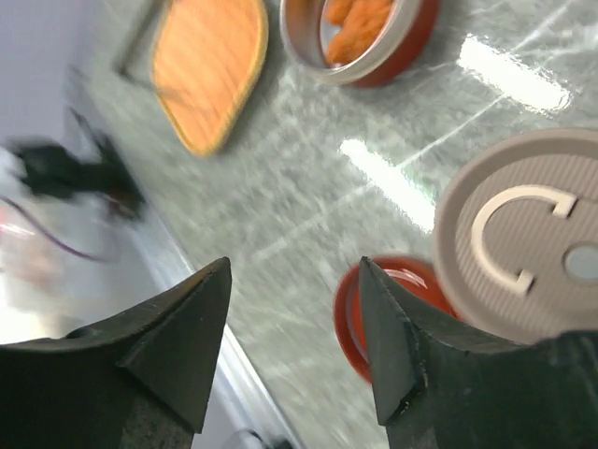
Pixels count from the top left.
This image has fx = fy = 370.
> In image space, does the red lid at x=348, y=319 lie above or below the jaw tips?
below
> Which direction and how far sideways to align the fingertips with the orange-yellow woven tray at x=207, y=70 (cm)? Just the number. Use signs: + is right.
-11.8
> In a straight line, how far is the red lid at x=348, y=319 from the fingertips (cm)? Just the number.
20.1
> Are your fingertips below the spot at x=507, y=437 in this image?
no
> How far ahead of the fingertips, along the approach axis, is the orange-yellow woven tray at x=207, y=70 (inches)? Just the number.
13.6
